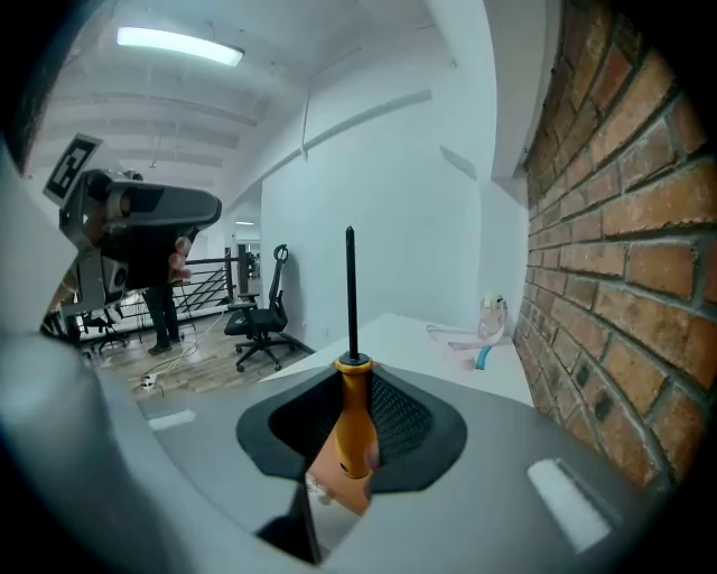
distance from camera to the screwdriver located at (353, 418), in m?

0.10 meters

